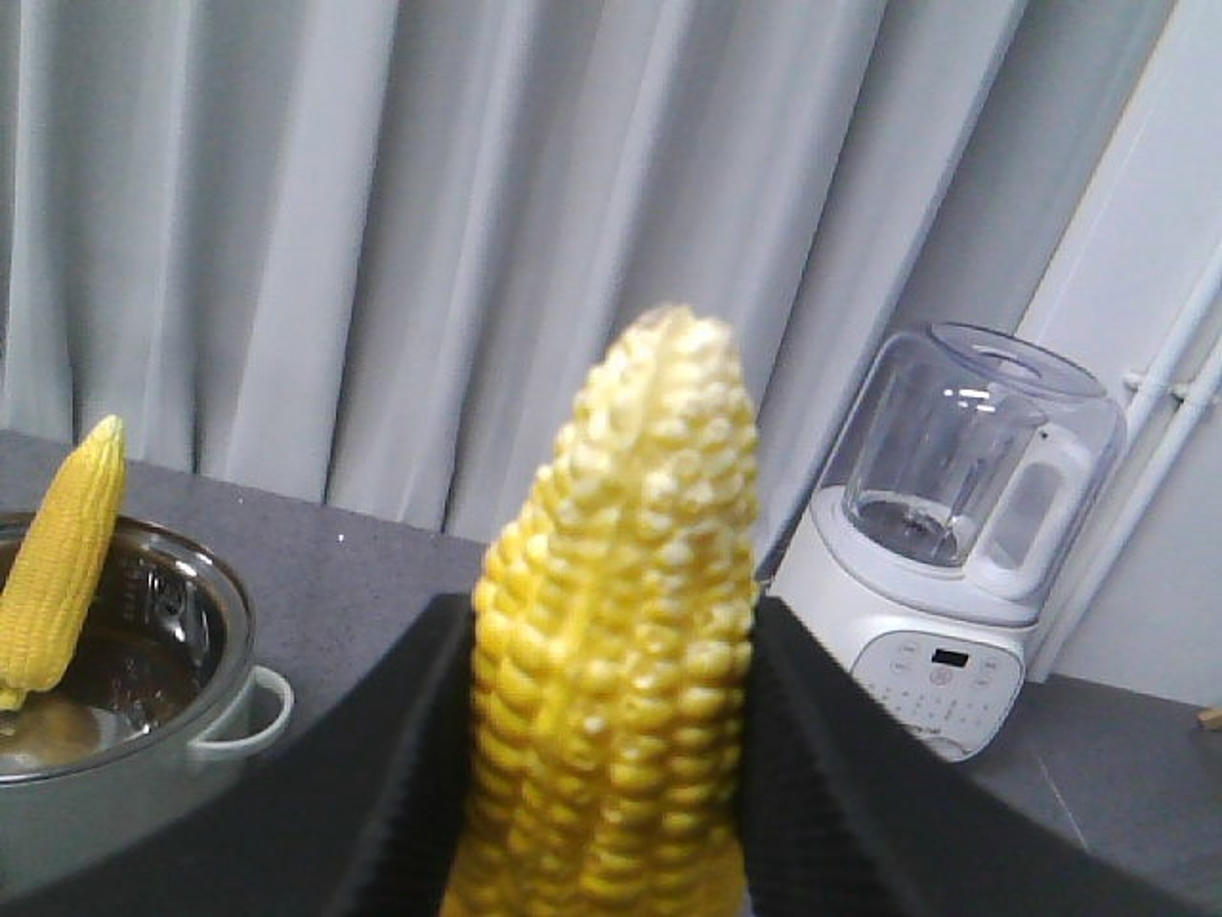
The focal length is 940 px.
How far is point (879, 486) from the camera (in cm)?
87.7
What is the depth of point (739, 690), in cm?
10.8
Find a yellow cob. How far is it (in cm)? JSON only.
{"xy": [617, 591], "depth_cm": 10.3}
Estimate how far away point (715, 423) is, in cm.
10.5
